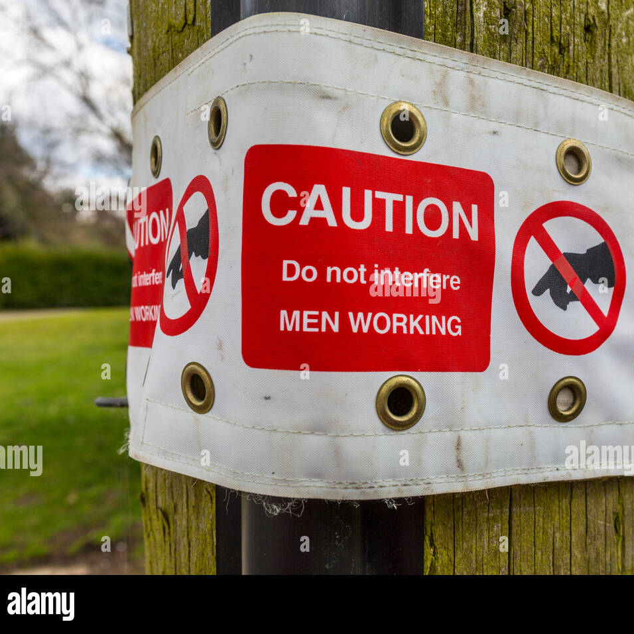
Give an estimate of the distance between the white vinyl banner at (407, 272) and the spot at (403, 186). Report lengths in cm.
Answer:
roughly 3.7cm
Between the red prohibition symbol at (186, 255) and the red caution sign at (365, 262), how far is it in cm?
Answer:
They're about 8.8cm apart.
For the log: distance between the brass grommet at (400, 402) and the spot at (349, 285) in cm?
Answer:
Approximately 5.7cm.
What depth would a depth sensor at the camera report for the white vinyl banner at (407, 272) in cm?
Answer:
36.2cm, roughly.
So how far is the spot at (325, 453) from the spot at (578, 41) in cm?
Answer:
They're about 24.2cm apart.
